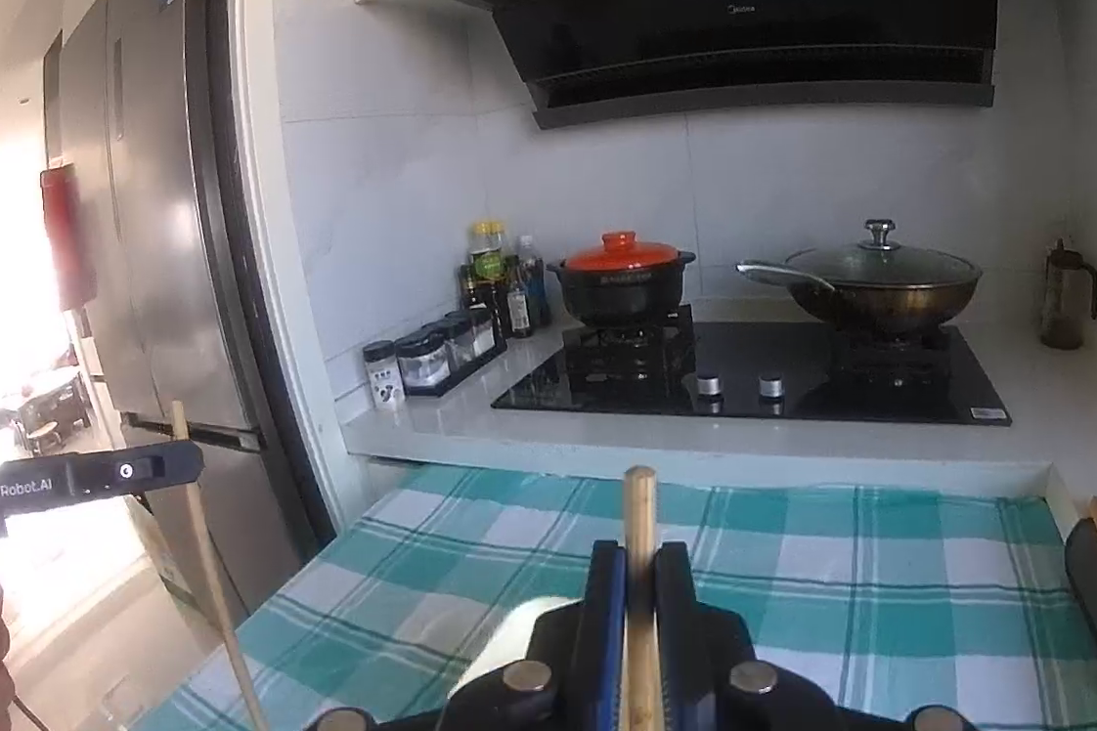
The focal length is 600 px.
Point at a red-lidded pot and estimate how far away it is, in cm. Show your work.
Pixel: (626, 279)
Edge pixels: (557, 278), (681, 278)
Apparent size = 681 - 557 = 124 px
True size ≈ 20.3 cm
Distance = focal length · true size / apparent size = 600 · 20.3 / 124 = 98.2 cm
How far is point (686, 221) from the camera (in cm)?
119.7
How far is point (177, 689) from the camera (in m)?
0.44
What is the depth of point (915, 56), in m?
0.84
